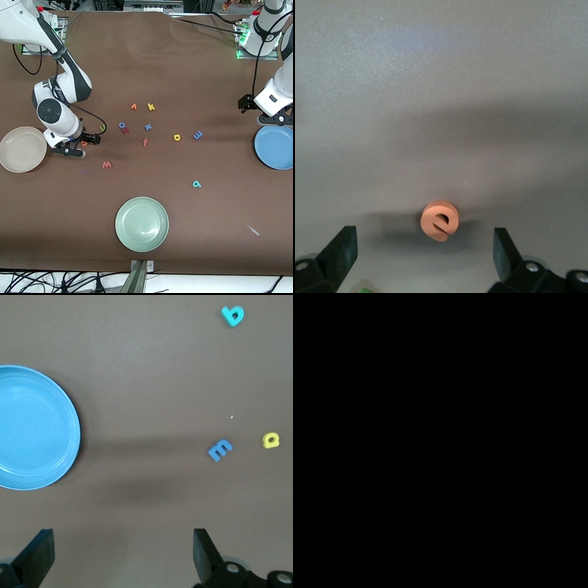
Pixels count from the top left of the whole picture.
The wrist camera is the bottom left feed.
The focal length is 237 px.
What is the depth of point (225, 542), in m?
0.445
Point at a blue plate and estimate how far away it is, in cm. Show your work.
Pixel: (15, 426)
Edges: (16, 366), (16, 490)
Size in pixels = 490 − 366 = 124 px
Physical size ≈ 19.6 cm
Distance from the camera = focal length × physical size / size in pixels = 237 × 19.6 / 124 = 37.5 cm
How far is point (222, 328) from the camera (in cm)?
36.2
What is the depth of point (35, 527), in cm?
43.0
